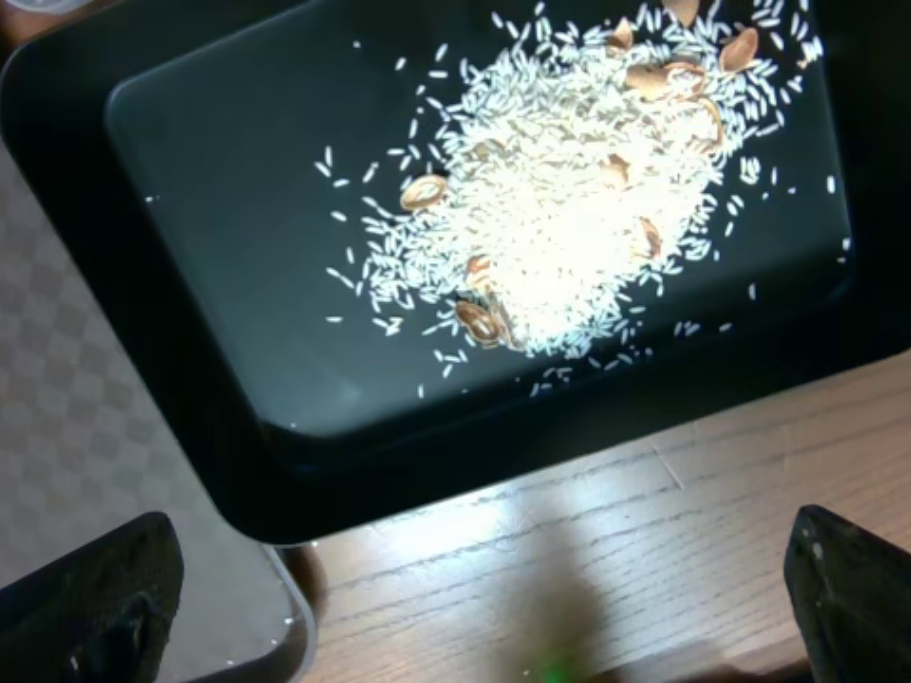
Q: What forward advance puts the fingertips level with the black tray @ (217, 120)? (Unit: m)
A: 0.16
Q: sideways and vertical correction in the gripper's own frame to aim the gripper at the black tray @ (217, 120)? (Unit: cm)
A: 9 left, 5 up
